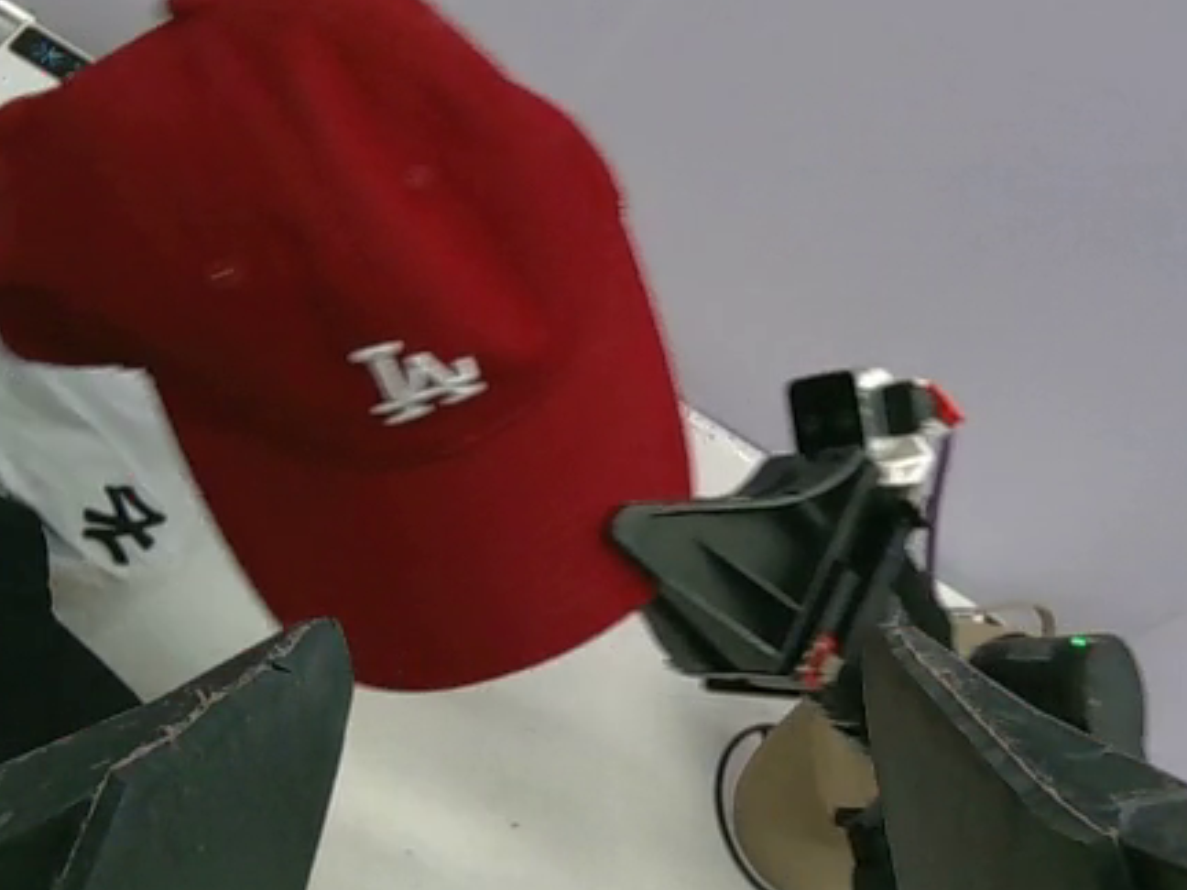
Input: If air were blown at the red cap near (298, 207) from the photo's middle outward, which way would the red cap near (298, 207) be pushed, right or left?
A. left B. right
Output: A.
Input: If this photo were flipped left-to-right, on which side would the red cap near (298, 207) appear, left or right?
A. left B. right
Output: B.
